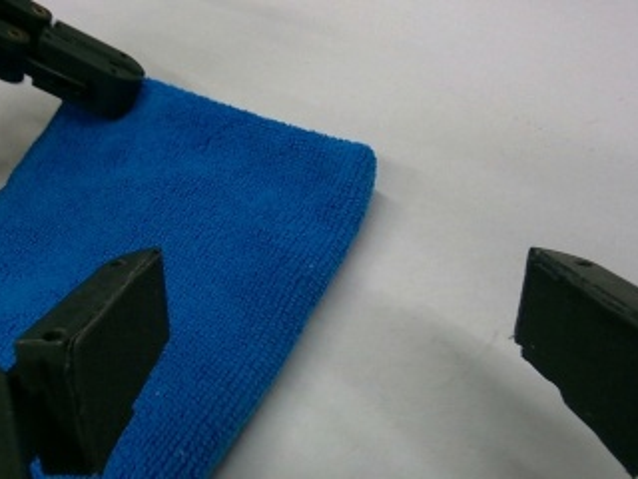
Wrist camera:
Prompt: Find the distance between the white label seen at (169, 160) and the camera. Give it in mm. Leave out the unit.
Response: no white label visible

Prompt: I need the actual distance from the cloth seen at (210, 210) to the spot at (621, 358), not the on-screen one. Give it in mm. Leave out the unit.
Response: 134

